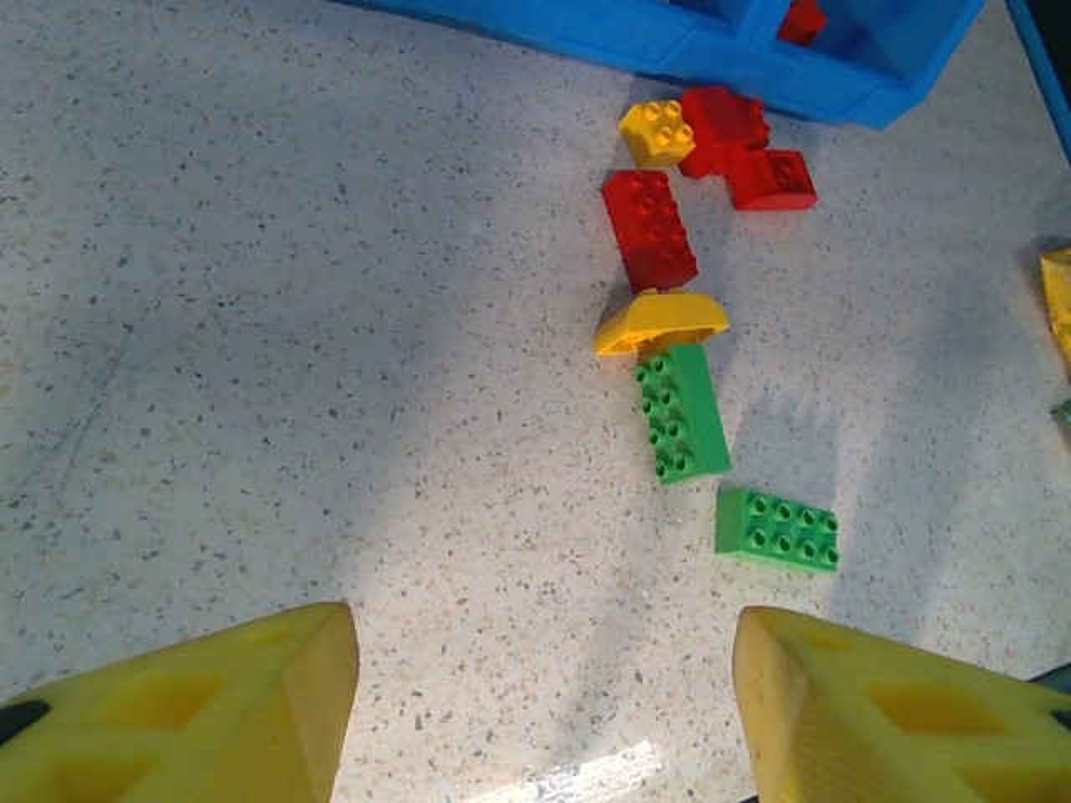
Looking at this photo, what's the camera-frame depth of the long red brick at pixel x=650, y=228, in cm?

That's 33.7 cm.

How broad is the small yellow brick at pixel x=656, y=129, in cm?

My estimate is 3.6 cm.

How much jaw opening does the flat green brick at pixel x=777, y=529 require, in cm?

Probably around 3.1 cm.

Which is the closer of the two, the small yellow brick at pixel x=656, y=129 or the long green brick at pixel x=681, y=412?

The long green brick, by the look of it.

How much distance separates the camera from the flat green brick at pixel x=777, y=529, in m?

Looks like 0.322 m.

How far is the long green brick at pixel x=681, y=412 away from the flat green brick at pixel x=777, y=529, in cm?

My estimate is 7.9 cm.

